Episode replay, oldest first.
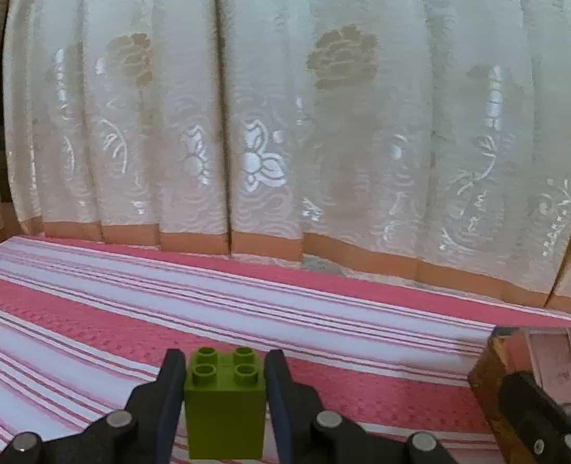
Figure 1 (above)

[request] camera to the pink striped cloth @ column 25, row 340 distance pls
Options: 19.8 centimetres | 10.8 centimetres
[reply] 19.8 centimetres
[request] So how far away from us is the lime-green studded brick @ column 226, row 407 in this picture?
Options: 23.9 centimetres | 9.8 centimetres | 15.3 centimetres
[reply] 9.8 centimetres
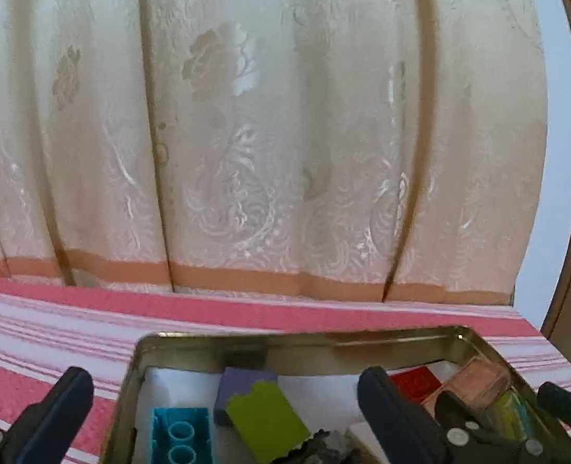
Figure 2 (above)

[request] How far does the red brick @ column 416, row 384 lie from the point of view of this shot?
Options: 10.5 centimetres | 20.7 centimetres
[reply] 20.7 centimetres
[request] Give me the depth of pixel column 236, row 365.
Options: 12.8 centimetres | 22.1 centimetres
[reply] 22.1 centimetres
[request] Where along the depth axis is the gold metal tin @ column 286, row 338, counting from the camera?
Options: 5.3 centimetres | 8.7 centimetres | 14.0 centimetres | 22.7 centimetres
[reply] 22.7 centimetres
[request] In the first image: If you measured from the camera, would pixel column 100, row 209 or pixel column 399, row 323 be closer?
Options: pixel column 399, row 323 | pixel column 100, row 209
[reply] pixel column 399, row 323
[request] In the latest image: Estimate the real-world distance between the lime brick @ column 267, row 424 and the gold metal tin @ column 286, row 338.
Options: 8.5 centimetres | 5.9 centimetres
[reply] 8.5 centimetres
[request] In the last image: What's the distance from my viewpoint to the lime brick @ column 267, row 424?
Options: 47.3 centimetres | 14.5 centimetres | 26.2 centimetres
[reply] 14.5 centimetres
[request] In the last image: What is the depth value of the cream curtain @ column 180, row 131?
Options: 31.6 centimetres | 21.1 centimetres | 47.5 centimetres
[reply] 31.6 centimetres
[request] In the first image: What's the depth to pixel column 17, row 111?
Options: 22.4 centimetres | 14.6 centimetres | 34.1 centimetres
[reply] 34.1 centimetres
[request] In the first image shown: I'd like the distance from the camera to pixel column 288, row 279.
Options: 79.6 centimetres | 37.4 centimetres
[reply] 37.4 centimetres
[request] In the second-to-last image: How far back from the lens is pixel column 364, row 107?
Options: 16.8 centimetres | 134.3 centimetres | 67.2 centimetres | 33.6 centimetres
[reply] 33.6 centimetres
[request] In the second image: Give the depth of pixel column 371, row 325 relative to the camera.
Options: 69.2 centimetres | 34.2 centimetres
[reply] 34.2 centimetres
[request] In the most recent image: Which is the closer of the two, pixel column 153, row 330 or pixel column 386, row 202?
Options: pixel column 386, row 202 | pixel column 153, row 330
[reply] pixel column 153, row 330
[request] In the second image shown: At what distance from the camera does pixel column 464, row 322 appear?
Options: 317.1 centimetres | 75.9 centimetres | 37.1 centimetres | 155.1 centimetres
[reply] 37.1 centimetres
